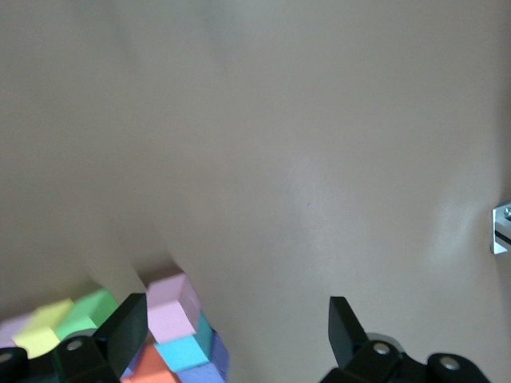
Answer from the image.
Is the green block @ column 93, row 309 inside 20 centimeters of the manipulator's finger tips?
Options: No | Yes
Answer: No
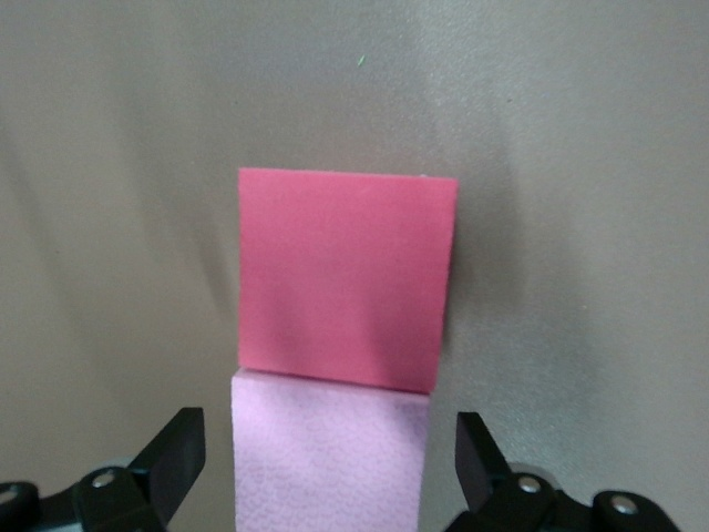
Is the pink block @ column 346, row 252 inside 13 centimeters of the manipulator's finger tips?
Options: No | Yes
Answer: Yes
